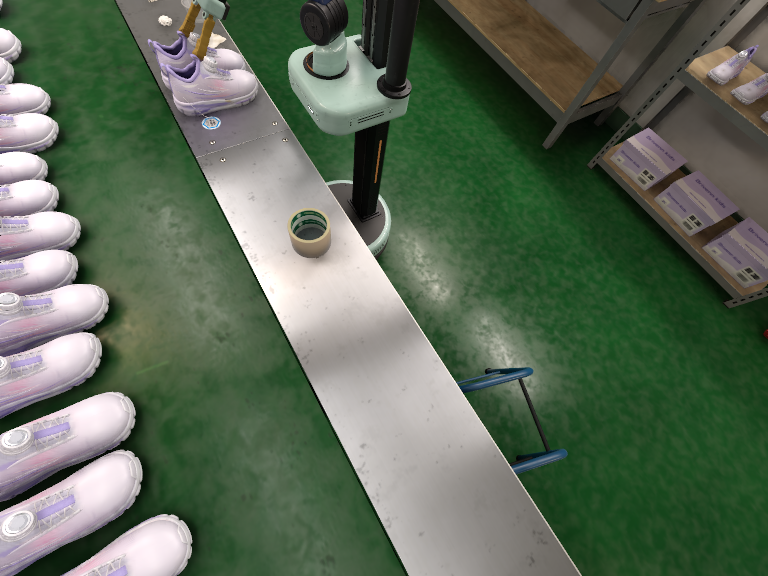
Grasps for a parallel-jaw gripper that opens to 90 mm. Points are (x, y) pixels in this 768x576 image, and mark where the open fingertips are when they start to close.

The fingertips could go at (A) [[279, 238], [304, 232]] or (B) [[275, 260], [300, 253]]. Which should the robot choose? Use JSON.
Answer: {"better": "A", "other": "finger_hits_object"}

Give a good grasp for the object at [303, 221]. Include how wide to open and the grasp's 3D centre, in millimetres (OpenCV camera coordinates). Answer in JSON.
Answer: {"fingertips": [[290, 243], [331, 239]], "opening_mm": 90, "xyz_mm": [-159, -101, 721]}

